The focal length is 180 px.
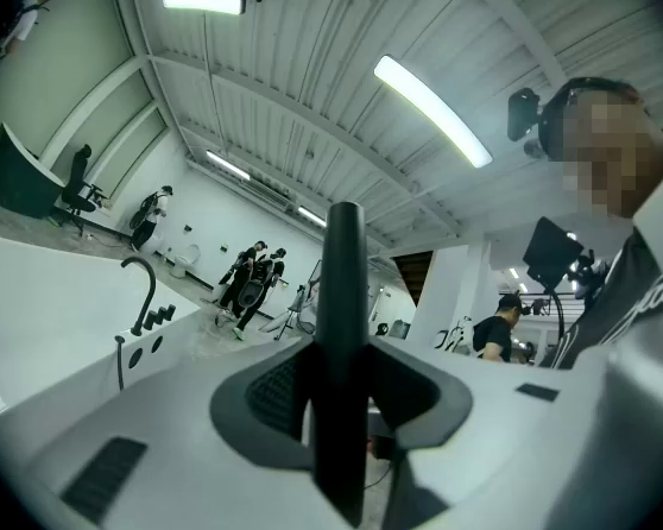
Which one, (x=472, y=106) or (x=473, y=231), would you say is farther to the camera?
(x=473, y=231)

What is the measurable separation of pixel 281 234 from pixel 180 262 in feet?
8.15

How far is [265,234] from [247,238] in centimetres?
46.6

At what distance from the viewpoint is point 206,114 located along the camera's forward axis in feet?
7.44

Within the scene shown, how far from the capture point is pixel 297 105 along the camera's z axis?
5.204 ft

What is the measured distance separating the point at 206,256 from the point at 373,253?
4244 millimetres

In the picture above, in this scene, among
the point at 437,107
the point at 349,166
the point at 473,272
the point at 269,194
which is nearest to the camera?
the point at 437,107

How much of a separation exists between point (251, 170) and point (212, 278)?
2.80 metres

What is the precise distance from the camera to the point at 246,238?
4.35 meters

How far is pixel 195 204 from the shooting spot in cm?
392.2

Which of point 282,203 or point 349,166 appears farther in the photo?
point 282,203

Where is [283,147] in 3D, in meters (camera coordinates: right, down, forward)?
(-0.812, -1.900, 2.539)

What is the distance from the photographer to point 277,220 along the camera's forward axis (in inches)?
180.91

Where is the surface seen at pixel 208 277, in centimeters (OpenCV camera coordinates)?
(-307.3, 35.5, 404.9)

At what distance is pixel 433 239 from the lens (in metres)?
2.71

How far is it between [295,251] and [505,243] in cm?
450.1

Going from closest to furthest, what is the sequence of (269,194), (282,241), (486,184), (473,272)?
1. (486,184)
2. (473,272)
3. (269,194)
4. (282,241)

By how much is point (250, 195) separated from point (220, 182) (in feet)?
2.95

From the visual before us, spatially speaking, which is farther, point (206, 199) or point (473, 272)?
point (206, 199)

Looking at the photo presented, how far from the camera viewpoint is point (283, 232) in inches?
182.69

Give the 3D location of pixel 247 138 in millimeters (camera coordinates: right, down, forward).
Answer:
(-1538, -2233, 2614)

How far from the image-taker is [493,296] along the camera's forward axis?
9.712ft

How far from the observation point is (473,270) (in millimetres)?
1834
